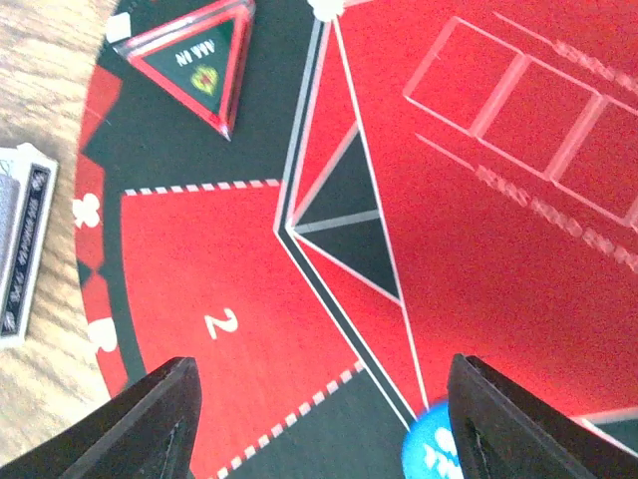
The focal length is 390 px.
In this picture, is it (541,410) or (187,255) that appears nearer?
(541,410)

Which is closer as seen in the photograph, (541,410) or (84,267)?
(541,410)

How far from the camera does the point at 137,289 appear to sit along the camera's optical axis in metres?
0.179

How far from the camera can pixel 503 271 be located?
165 mm

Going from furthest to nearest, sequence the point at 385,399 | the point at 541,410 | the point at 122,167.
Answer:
the point at 122,167
the point at 385,399
the point at 541,410

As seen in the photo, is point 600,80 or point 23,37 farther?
point 23,37

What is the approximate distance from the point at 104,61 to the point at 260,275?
135mm

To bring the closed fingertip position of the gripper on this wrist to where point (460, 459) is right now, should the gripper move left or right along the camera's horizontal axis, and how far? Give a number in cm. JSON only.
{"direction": "right", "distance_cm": 3.0}

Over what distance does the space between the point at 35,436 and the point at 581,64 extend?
30.1 centimetres

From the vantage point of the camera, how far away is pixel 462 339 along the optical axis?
16.4 cm

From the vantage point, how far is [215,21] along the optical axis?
0.606 ft

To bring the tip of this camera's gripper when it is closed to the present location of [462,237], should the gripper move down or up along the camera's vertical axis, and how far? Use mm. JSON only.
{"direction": "up", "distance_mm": 35}

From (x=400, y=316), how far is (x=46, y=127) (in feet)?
0.646

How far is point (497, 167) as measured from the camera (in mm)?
170

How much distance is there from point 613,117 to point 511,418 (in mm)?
164

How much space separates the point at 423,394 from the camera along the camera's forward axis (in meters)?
0.163

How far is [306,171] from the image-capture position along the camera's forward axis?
0.178 meters

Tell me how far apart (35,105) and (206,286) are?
0.433 feet

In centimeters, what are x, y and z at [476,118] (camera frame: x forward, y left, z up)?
(17.3, -7.1, 5.4)

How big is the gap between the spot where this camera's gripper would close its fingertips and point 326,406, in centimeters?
8.0

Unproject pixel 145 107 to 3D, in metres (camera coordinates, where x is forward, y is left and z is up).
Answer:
(0.189, 0.084, 0.064)

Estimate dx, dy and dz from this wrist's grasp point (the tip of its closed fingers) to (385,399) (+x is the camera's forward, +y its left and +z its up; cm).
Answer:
(6.9, -2.7, -3.3)

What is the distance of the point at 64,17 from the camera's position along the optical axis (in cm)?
20.1

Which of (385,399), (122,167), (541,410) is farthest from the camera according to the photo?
(122,167)

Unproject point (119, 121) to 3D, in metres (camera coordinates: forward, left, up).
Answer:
(0.189, 0.097, 0.058)

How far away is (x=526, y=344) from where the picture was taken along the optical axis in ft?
0.528

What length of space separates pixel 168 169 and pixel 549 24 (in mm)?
187
